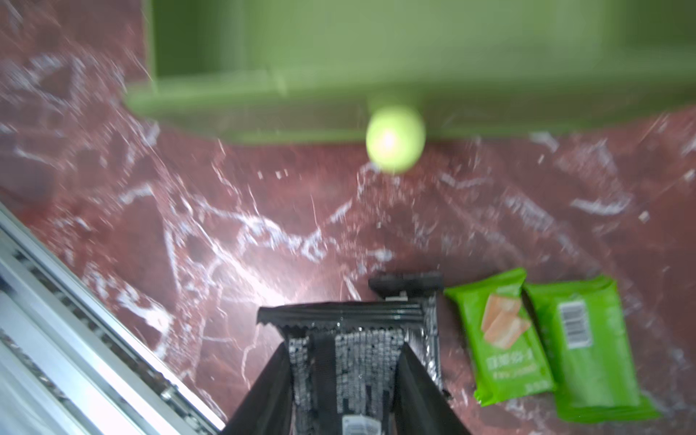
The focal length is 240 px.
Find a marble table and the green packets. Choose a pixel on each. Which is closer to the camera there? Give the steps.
Marble table: at (241, 285), depth ~ 19.6 cm
Green packets: at (496, 338), depth ~ 16.1 cm
Comparison: 16.1 < 19.6
Closer to the camera: green packets
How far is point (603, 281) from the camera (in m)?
0.165
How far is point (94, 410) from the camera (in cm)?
19.8
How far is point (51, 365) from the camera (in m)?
0.205
